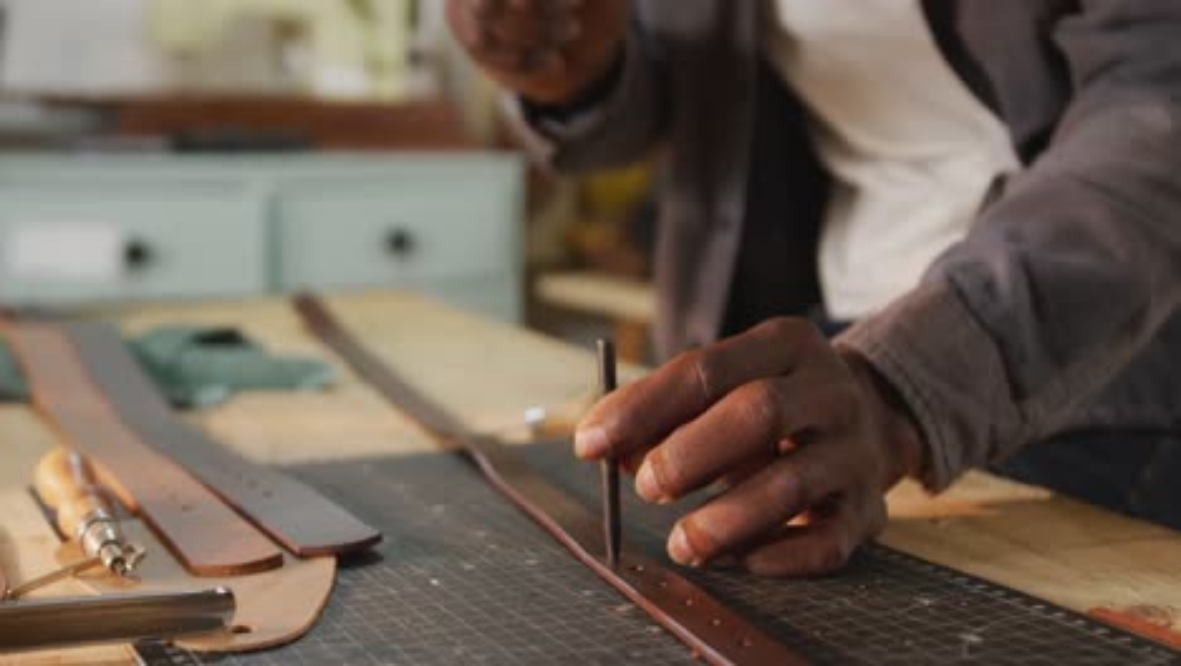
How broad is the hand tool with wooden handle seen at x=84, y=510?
about 3.5cm

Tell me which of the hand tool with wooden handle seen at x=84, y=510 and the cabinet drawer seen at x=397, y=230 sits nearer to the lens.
the hand tool with wooden handle

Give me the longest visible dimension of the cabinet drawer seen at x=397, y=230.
about 35.9cm

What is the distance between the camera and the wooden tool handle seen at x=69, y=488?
about 155.7cm

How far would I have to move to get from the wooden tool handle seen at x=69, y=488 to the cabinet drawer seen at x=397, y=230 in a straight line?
about 203.7cm

